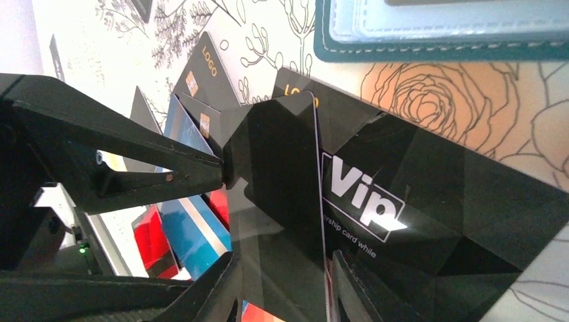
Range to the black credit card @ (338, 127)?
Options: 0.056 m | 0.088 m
0.088 m

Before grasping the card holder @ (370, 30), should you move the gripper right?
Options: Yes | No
Yes

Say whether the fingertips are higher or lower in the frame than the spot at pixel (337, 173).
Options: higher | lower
lower

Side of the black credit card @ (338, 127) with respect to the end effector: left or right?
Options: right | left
right

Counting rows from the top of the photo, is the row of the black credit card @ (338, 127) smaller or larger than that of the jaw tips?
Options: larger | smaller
smaller

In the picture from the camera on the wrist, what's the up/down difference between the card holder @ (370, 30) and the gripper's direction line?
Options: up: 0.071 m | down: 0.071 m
up: 0.071 m

